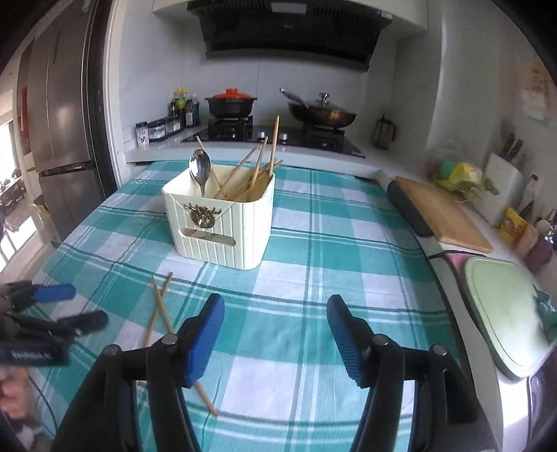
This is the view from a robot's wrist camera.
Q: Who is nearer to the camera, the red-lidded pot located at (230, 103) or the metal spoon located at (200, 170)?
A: the metal spoon
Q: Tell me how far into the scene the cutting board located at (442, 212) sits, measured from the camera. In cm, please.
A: 41.3cm
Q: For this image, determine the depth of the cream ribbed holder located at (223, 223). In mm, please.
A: 288mm
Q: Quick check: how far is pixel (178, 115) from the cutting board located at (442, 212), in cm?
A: 123.2cm
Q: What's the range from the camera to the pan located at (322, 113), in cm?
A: 73.3cm
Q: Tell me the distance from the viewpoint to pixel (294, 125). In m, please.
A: 1.114m
